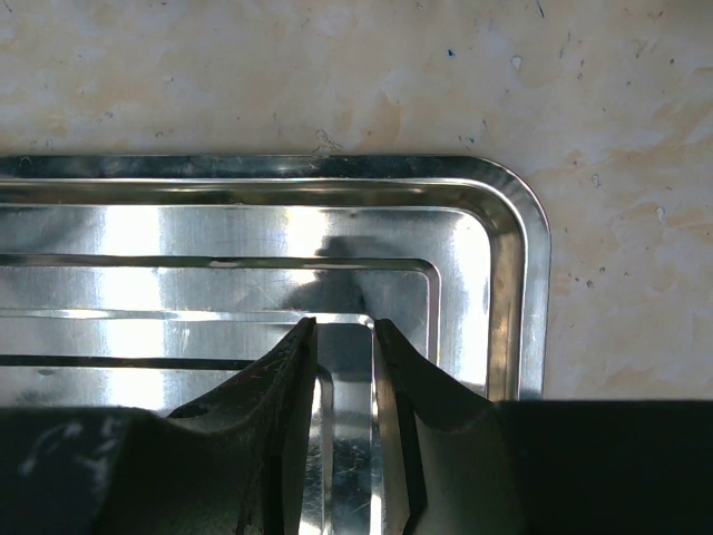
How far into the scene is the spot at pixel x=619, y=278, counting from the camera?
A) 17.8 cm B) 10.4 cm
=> A)
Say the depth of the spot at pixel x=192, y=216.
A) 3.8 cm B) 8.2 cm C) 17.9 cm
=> C)
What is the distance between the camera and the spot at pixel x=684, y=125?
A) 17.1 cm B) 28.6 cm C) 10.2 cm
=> A)
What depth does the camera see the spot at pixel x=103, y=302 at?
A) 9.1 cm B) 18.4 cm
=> B)
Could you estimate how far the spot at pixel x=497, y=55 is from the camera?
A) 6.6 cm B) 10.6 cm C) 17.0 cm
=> C)
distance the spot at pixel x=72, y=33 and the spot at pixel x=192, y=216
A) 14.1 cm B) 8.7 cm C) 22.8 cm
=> B)
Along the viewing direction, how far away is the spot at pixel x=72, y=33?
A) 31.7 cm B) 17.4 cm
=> B)
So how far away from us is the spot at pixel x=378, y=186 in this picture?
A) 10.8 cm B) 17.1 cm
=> B)
